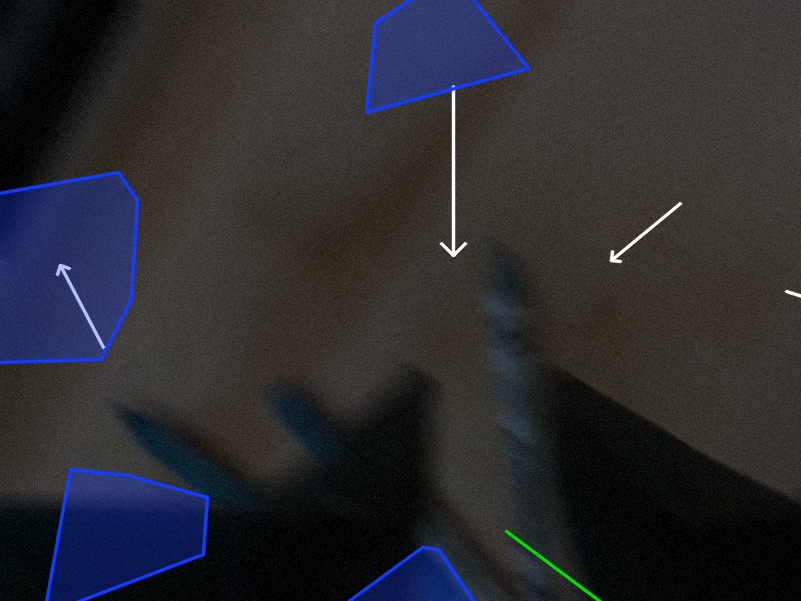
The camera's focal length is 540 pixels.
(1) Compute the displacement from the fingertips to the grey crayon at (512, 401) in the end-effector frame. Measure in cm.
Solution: Right 0.5 centimeters, down 0.7 centimeters, forward 1.2 centimeters.
